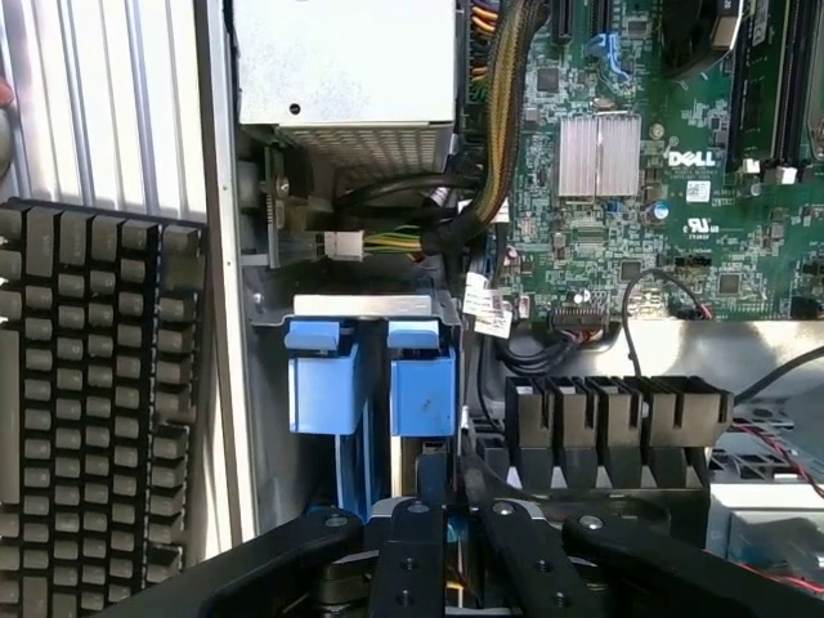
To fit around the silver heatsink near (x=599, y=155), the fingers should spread 4 centimetres.
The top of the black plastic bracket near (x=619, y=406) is 9 centimetres above the table.
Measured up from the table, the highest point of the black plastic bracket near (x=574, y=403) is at 10 centimetres.
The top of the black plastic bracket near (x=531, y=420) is 10 centimetres above the table.
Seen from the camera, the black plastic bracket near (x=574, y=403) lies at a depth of 23 centimetres.
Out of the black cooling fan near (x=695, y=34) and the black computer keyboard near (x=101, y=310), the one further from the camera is the black computer keyboard.
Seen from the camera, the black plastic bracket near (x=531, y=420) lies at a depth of 23 centimetres.
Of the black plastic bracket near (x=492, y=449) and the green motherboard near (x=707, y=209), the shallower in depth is the black plastic bracket.
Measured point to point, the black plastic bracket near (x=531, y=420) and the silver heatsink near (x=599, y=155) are 15 centimetres apart.
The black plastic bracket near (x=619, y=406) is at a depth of 23 centimetres.
